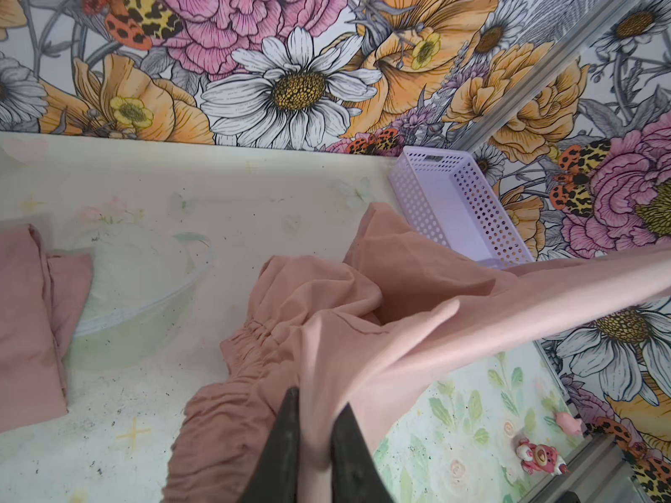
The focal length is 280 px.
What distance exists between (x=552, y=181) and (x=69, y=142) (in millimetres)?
993

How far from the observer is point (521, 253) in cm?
71.2

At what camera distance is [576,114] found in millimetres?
663

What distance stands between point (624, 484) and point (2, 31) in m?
1.243

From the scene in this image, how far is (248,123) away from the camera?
543 mm

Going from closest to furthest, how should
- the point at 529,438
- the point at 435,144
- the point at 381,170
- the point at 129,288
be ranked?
1. the point at 129,288
2. the point at 529,438
3. the point at 381,170
4. the point at 435,144

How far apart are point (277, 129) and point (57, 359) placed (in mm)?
492

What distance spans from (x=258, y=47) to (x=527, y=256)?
2.320 feet

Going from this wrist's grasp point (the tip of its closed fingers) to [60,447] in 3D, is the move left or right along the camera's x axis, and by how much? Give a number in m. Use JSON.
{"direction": "left", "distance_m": 0.286}

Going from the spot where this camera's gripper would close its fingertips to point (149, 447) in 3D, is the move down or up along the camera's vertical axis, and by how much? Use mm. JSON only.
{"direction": "down", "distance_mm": 164}

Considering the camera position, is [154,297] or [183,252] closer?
[154,297]

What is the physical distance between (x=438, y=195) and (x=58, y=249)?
31.31 inches

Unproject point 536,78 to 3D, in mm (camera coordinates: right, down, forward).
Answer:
(479, -389, 702)

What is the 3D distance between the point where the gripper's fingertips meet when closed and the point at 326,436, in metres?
0.025

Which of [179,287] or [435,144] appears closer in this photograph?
[179,287]

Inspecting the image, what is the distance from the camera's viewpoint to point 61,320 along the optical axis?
32.0cm

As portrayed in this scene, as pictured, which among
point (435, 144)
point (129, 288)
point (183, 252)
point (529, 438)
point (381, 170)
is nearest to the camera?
point (129, 288)

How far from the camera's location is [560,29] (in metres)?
0.619

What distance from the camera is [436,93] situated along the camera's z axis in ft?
2.148

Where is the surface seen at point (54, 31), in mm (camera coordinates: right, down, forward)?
(-355, -260, 324)

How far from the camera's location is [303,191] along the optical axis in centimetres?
58.7

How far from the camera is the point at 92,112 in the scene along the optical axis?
423 mm

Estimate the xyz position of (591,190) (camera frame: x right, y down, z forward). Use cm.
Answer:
(56.1, -12.6, 65.8)

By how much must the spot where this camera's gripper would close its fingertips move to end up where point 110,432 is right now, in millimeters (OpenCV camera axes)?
(-247, 144, 213)

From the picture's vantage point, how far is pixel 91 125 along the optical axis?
438mm

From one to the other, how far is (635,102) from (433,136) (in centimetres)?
38.3

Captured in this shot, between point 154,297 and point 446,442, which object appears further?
point 446,442
